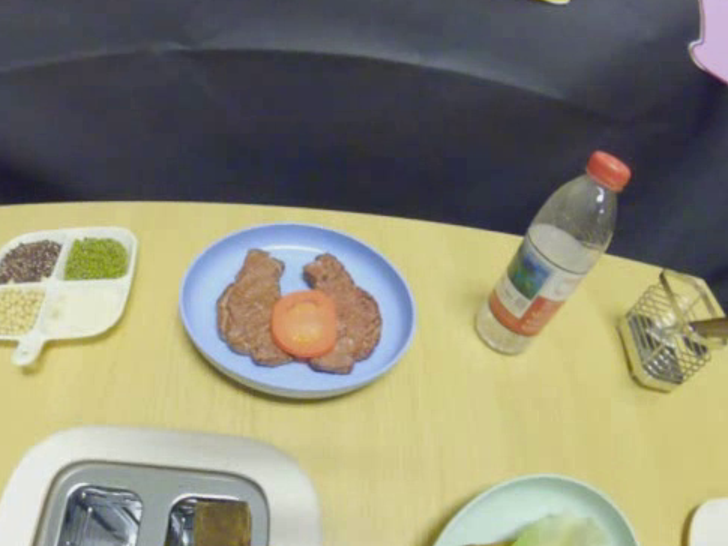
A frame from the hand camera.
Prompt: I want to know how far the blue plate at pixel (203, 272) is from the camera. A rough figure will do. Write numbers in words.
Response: Seventeen inches.

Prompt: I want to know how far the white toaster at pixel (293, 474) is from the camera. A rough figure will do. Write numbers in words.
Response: Six inches.

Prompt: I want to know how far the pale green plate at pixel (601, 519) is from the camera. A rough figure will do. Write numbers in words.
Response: Twelve inches.

